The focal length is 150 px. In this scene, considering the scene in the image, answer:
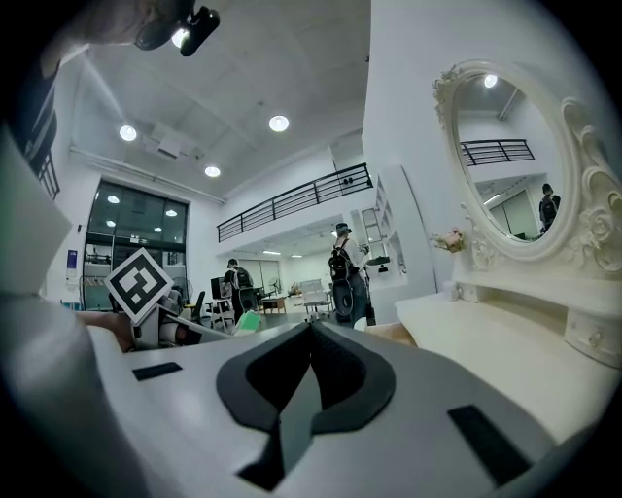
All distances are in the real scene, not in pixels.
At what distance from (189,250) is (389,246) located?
5.911 m

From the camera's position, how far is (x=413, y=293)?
1.096 m

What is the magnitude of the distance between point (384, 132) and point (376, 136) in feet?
1.448

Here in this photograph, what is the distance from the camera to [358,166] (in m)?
3.653

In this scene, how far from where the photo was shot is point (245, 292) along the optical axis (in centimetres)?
230.8

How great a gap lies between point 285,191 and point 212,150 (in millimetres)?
2844

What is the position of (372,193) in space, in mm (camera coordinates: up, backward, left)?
(1371, -3296, -1469)

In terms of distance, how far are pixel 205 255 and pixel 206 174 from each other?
3.050 metres

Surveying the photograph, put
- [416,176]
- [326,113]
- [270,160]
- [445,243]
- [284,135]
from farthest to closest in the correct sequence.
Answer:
[270,160], [284,135], [326,113], [416,176], [445,243]

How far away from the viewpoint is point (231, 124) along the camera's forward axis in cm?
309.5

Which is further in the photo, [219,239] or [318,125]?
[219,239]

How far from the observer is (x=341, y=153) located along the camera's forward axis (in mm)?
4137

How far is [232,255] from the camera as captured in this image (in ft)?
18.368

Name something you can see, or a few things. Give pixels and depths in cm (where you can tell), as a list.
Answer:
- green packet [249,321]: 18.7 cm
- mirror [505,166]

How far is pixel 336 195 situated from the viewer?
149.24 inches

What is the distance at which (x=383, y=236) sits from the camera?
2.120m

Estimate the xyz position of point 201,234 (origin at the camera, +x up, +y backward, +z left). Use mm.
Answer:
(556, -4818, 4204)

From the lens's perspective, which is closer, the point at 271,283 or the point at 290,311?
the point at 290,311
